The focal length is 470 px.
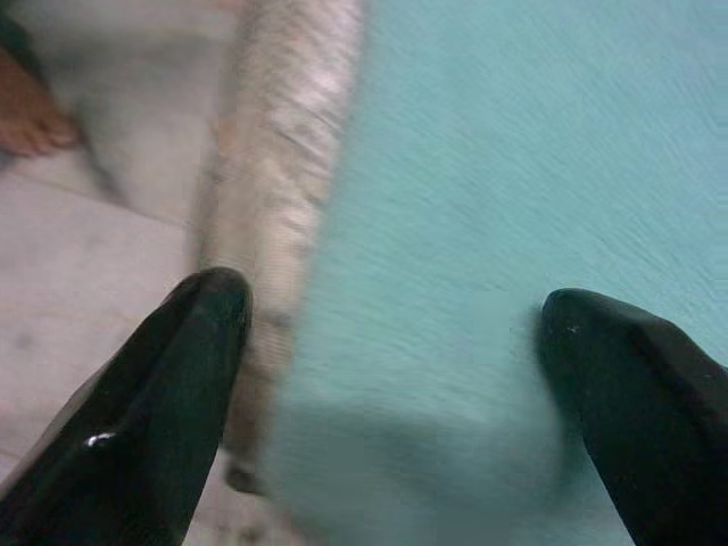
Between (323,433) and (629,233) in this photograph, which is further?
(629,233)

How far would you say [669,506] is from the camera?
6.4 cm

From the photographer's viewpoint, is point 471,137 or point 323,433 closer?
point 323,433

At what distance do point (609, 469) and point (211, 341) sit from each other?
0.07 m

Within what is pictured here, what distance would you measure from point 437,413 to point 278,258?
0.161ft

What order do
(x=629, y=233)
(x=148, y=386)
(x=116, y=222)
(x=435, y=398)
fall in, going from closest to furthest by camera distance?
(x=148, y=386) → (x=435, y=398) → (x=629, y=233) → (x=116, y=222)

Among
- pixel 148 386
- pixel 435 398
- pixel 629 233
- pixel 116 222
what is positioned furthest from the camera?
pixel 116 222

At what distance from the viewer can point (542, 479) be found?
9.1cm

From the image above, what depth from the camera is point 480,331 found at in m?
0.10

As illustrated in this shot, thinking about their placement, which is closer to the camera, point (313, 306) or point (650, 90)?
point (313, 306)

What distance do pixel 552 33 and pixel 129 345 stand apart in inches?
5.57

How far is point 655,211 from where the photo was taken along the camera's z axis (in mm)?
115

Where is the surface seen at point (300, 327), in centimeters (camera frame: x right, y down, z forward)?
(-1.4, 1.1, 9.7)

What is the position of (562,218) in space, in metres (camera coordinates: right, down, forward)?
(0.048, -0.013, 0.112)

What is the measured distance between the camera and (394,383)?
0.09 meters

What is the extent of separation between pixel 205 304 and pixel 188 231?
0.56 metres

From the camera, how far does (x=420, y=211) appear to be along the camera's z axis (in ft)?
0.36

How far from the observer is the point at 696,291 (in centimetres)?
10.7

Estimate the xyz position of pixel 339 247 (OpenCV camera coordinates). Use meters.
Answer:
(-0.006, -0.006, 0.105)

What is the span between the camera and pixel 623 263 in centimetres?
10.8

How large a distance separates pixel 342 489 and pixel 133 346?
0.05 metres

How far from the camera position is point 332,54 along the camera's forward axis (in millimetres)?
138

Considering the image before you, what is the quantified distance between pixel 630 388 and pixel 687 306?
0.05m
